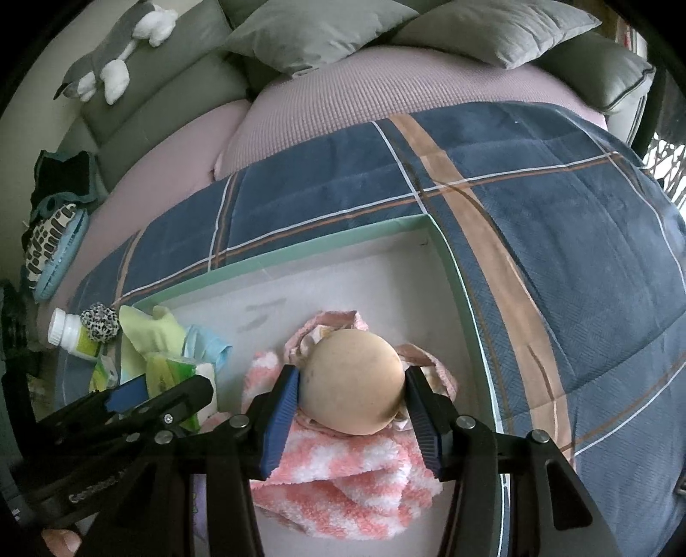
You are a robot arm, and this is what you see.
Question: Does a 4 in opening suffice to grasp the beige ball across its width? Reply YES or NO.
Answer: YES

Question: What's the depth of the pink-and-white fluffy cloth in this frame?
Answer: 4.3 in

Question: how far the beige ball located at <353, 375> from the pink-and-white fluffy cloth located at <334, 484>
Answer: 2.4 in

